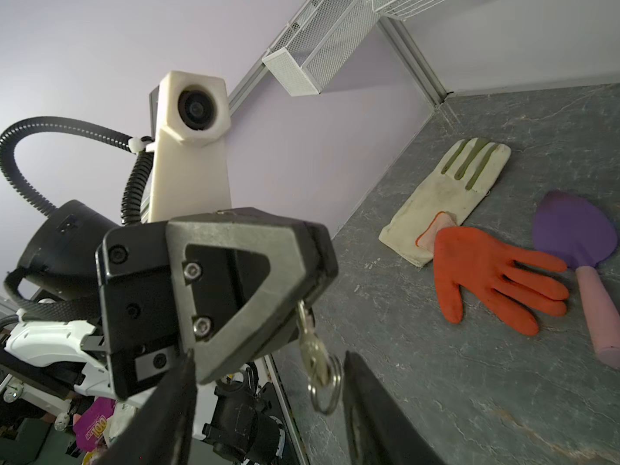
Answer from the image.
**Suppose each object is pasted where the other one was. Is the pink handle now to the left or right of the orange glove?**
left

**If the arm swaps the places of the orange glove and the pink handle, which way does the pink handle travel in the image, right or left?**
left

